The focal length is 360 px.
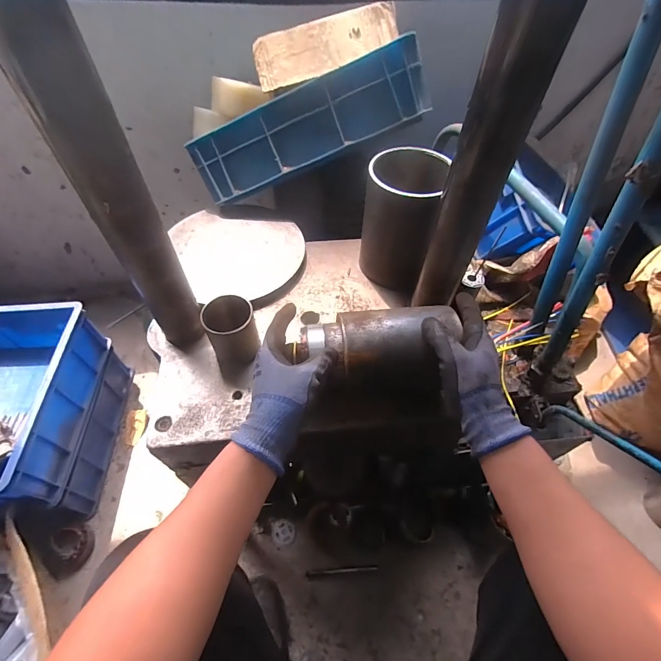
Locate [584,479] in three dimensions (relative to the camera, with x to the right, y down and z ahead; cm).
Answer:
(62.5, 36.7, 88.1)

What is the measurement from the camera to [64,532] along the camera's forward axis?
76.1cm

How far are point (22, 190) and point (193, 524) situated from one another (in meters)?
1.099

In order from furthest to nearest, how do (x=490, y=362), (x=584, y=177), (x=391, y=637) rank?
(x=391, y=637) > (x=584, y=177) > (x=490, y=362)

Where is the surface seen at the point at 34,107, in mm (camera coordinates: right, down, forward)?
(-245, -185, 296)

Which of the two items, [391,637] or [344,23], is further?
[391,637]

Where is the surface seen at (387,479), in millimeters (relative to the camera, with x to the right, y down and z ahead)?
(122, 318, 764)

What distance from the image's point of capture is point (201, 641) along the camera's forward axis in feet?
0.991

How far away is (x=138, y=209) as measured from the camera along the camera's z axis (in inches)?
15.47

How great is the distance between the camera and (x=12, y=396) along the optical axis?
84.0cm

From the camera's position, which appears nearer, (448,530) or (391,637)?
(391,637)

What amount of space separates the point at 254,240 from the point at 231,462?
17.70 inches

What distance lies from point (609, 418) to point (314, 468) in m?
0.807

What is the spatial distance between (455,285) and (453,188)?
15.8cm

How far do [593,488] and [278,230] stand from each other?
3.126 feet

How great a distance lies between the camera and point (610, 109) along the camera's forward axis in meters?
0.409

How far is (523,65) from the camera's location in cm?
31.6

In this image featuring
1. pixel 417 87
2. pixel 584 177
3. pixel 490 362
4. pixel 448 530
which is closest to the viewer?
pixel 490 362

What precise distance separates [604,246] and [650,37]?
8.17 inches

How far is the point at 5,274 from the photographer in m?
1.087

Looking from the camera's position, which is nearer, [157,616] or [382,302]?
[157,616]

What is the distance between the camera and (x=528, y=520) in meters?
0.352

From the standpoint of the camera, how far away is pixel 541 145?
1021 mm
